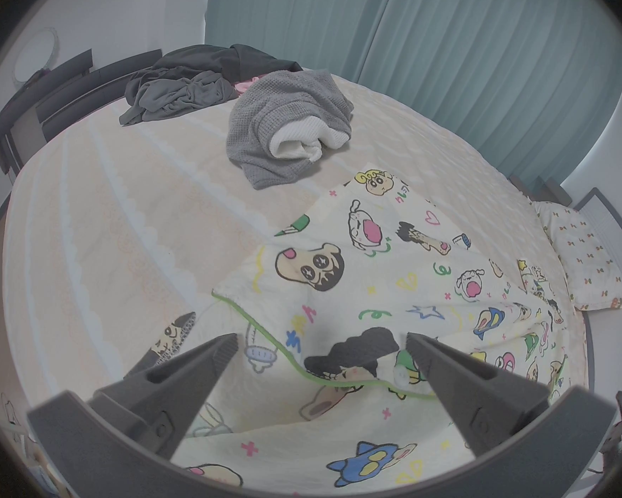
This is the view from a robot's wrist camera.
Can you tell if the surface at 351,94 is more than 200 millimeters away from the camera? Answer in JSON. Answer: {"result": true}
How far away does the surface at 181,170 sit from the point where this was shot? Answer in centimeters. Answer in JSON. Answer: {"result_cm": 17.4}
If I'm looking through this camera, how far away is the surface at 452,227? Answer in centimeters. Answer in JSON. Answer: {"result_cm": 19.1}
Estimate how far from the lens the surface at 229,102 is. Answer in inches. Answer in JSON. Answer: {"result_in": 12.2}
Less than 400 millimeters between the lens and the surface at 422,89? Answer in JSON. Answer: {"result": false}
